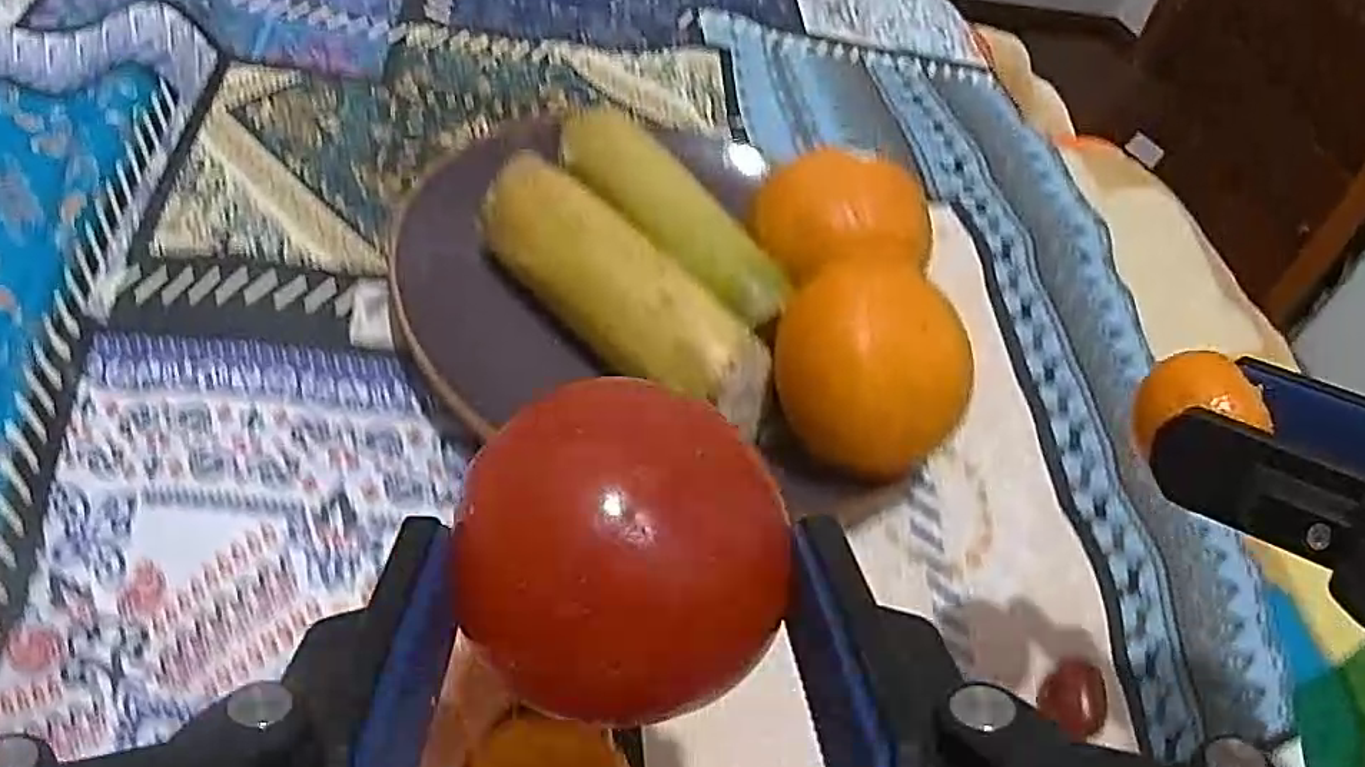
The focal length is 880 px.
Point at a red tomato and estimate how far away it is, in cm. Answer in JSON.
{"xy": [620, 525], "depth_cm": 10.6}
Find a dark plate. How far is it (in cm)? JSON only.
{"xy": [468, 325], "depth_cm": 26.9}
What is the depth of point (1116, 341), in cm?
35.0
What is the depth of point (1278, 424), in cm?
14.8
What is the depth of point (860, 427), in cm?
23.5
